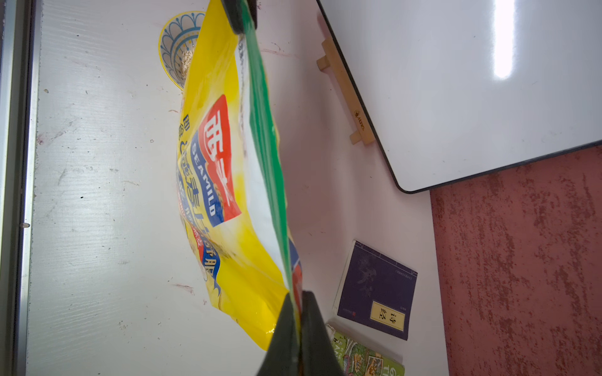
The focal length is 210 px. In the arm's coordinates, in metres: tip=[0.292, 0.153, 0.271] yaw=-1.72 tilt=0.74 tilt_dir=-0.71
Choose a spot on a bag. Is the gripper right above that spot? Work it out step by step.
Bag: at (221, 182)
Where the gripper would land: (225, 242)
Error right in the picture ≈ -0.032 m
Error up in the picture ≈ 0.055 m
Picture right, in the arm's axes = (cos(yaw), sin(yaw)) = (cos(-1.72), sin(-1.72)) = (-0.149, -0.989)
Picture up, in the arm's axes = (-sin(yaw), cos(yaw)) = (0.989, -0.149)
Move = error right × picture right + error up × picture up = -0.032 × (-0.149, -0.989) + 0.055 × (0.989, -0.149) = (0.059, 0.023) m
Target = tip + move = (0.292, 0.153) + (0.059, 0.023) = (0.351, 0.176) m
Length of the move = √(0.059² + 0.023²) = 0.063 m
Lined up (within 0.02 m)? 0.063 ≥ 0.02, so no
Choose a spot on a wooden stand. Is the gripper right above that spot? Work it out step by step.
Wooden stand: at (342, 88)
Where the gripper would land: (225, 242)
Error right in the picture ≈ 0.184 m
Error up in the picture ≈ 0.256 m
Picture right, in the arm's axes = (cos(yaw), sin(yaw)) = (cos(-1.72), sin(-1.72)) = (-0.149, -0.989)
Picture up, in the arm's axes = (-sin(yaw), cos(yaw)) = (0.989, -0.149)
Move = error right × picture right + error up × picture up = 0.184 × (-0.149, -0.989) + 0.256 × (0.989, -0.149) = (0.226, -0.220) m
Target = tip + move = (0.292, 0.153) + (0.226, -0.220) = (0.518, -0.067) m
Length of the move = √(0.226² + (-0.220)²) = 0.315 m
Lined up (within 0.02 m)? 0.315 ≥ 0.02, so no
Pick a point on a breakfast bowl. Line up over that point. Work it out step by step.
Breakfast bowl: at (176, 45)
Where the gripper would land: (225, 242)
Error right in the picture ≈ -0.084 m
Error up in the picture ≈ 0.256 m
Picture right, in the arm's axes = (cos(yaw), sin(yaw)) = (cos(-1.72), sin(-1.72)) = (-0.149, -0.989)
Picture up, in the arm's axes = (-sin(yaw), cos(yaw)) = (0.989, -0.149)
Move = error right × picture right + error up × picture up = -0.084 × (-0.149, -0.989) + 0.256 × (0.989, -0.149) = (0.266, 0.045) m
Target = tip + move = (0.292, 0.153) + (0.266, 0.045) = (0.558, 0.198) m
Length of the move = √(0.266² + 0.045²) = 0.270 m
Lined up already (within 0.02 m)? 0.270 ≥ 0.02, so no
